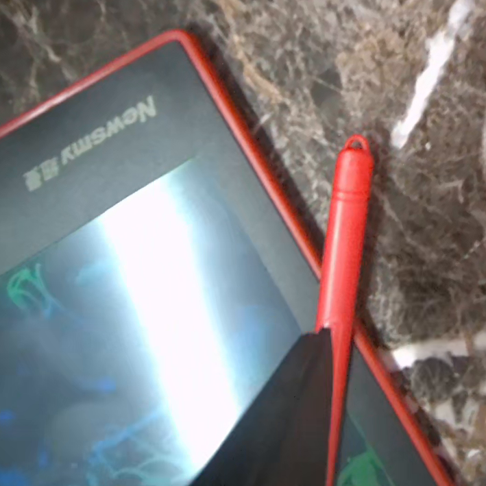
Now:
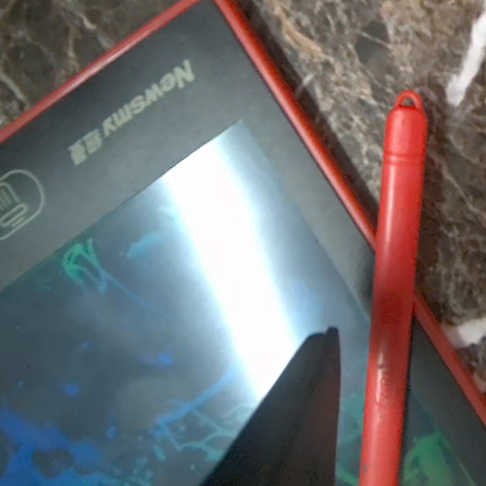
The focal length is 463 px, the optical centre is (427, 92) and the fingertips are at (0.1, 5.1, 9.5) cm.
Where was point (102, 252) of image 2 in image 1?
[49, 277]
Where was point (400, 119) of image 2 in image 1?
[349, 159]
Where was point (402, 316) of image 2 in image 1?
[344, 340]
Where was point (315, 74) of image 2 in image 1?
[272, 114]
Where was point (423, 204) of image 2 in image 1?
[367, 237]
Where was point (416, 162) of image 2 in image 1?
[362, 199]
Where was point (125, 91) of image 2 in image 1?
[87, 122]
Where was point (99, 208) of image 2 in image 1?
[50, 234]
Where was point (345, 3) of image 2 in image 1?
[304, 51]
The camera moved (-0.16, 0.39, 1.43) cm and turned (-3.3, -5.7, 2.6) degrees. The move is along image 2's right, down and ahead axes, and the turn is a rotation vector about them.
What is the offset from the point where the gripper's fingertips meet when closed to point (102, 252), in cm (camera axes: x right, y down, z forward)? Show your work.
Match in image 1: (49, 277)
Lens distortion: small
Without the rotation = (49, 277) rotated by (3.3, 5.7, -2.6) degrees = (134, 250)
Parallax in x = 134 − 102 = 32 px
Pixels from centre = 134 − 427 = -293 px
Depth = (focal length × move right − pixels from centre × move ahead) ÷ parallax = (463 × (-0.16) − (-293) × 1.43) ÷ 32 = (-74.08 − (-418.99)) ÷ 32 = 344.91 ÷ 32 = 10.8 cm
Right of the camera ≈ -7.6 cm
Down from the camera ≈ 3.5 cm
Offset = (right, down, depth) − fingertips = (-7.6, 3.5, 10.8) − (0.1, 5.1, 9.5) = (-7.7, -1.6, 1.3) cm
Between the fingers? no
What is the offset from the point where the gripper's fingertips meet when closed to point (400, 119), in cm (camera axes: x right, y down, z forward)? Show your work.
Match in image 1: (349, 159)
Lens distortion: small, but non-square pixels can throw off triangulation
Depth by eye ≈ 10.3 cm
Right of the camera = (x − centre x) × depth ÷ focal length = (400 − 427) × 10.3 ÷ 463 = -0.6 cm
Down from the camera = (y − centre y) × depth ÷ focal length = (119 − 92) × 10.3 ÷ 463 = 0.6 cm
Offset = (right, down, depth) − fingertips = (-0.6, 0.6, 10.3) − (0.1, 5.1, 9.5) = (-0.7, -4.5, 0.8) cm
Between the fingers? no
